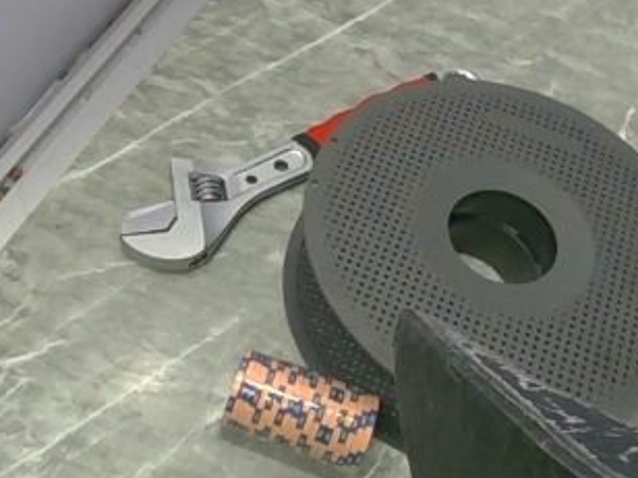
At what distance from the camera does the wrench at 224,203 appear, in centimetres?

roughly 50 centimetres

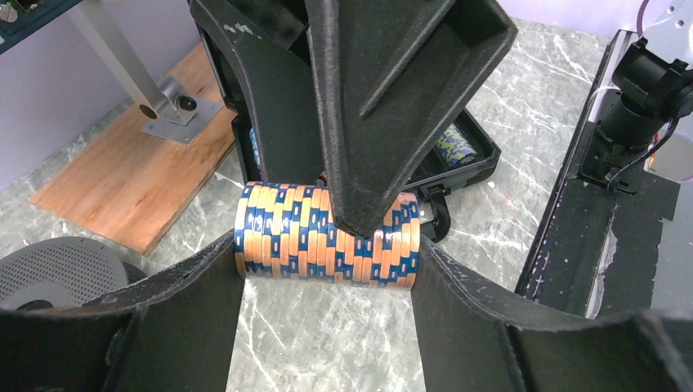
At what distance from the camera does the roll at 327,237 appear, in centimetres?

roughly 13 centimetres

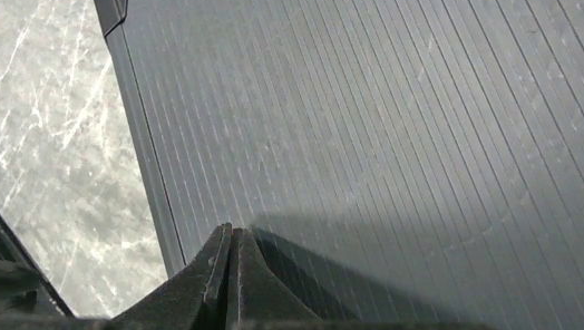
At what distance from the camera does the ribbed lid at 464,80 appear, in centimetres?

roughly 11 centimetres

